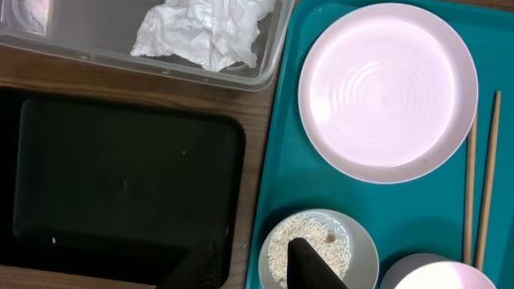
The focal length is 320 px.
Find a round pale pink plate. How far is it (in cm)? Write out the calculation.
Pixel: (388, 81)
Edge pixels: (299, 93), (477, 93)
Span in pixels = 477 - 299 = 178 px
Physical span: about 18.4 cm
Depth = focal length * physical span / span in pixels = 320 * 18.4 / 178 = 33.1 cm
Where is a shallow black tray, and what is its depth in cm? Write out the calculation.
Pixel: (109, 178)
Edge pixels: (93, 275), (116, 104)
Span in pixels = sqrt((116 - 93)^2 + (275 - 104)^2) = 173 px
Physical span: about 19.8 cm
Depth = focal length * physical span / span in pixels = 320 * 19.8 / 173 = 36.6 cm
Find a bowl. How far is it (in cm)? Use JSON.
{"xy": [361, 277], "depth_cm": 33.1}
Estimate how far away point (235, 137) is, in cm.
35.1
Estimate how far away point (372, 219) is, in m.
0.356
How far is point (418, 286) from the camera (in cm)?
34.2
